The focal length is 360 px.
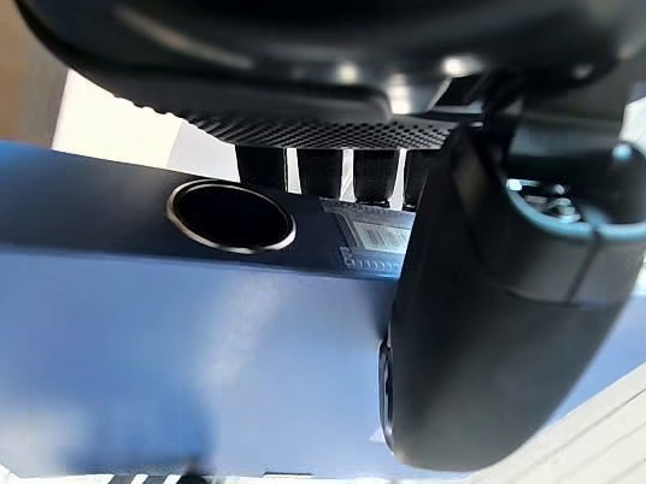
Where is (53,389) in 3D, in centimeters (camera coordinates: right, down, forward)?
(-8.0, 4.4, 11.3)

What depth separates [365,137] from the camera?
0.273 ft

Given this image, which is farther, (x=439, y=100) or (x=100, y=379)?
(x=100, y=379)

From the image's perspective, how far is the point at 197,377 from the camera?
113 millimetres

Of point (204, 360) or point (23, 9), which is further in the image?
point (204, 360)

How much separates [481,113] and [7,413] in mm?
160

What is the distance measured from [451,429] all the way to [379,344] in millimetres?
30

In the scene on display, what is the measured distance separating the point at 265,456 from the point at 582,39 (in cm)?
18.8

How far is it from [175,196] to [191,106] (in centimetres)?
2.7

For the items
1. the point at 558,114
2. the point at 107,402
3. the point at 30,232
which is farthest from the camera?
the point at 107,402

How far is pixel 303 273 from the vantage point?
0.256 feet

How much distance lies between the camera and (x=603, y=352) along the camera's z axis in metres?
0.119

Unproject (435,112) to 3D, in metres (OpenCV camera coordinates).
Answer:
(0.021, -0.024, 0.067)

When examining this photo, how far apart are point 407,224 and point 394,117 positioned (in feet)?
0.108

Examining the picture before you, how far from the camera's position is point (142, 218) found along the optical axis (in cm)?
8.1

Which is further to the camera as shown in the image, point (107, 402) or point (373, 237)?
point (107, 402)

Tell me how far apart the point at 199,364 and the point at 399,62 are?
9.5 cm

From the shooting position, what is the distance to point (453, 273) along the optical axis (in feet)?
0.170

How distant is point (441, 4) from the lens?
4.3 centimetres

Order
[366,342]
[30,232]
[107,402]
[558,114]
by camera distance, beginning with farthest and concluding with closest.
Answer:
[107,402], [366,342], [30,232], [558,114]

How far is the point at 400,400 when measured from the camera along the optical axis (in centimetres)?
7.2

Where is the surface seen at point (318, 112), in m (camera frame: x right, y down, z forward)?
(-0.001, -0.022, 0.061)

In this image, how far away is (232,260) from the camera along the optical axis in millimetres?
78
